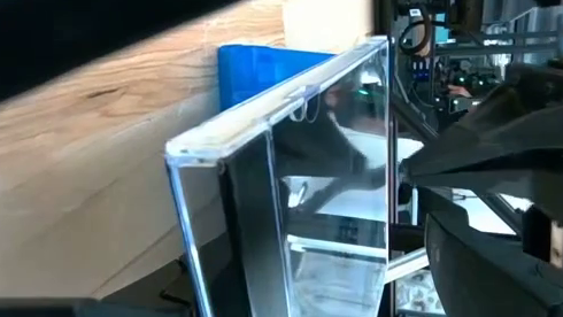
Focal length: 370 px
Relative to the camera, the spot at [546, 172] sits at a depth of 155 millimeters.
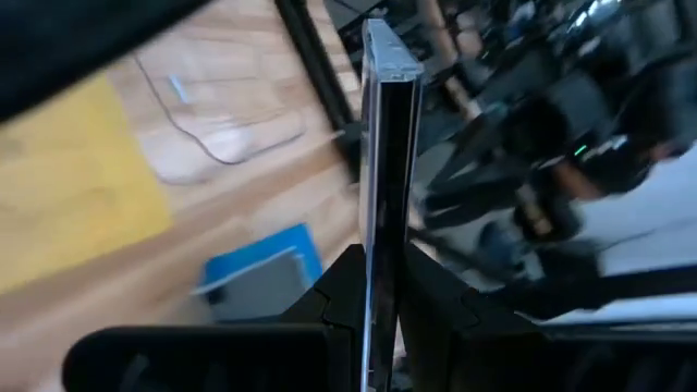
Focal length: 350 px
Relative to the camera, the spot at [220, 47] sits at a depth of 517 millimeters.
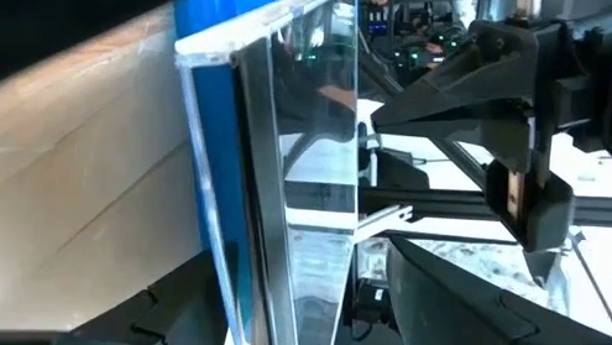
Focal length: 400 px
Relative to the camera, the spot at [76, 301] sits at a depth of 103 millimeters.
